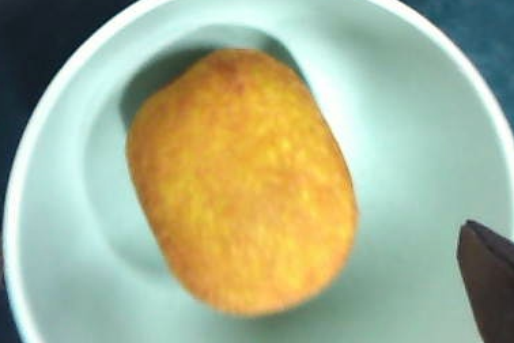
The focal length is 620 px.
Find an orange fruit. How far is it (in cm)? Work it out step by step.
Position in the image: (240, 173)
Edge pixels: (189, 68), (299, 302)
Size in the image = √((299 − 189)² + (302 − 68)²) = 259 px
Actual size ≈ 6.7 cm
Distance = focal length × actual size / size in the image = 620 × 6.7 / 259 = 16.0 cm
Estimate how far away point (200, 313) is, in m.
0.19
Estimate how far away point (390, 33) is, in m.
0.15
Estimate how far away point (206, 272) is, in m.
0.16
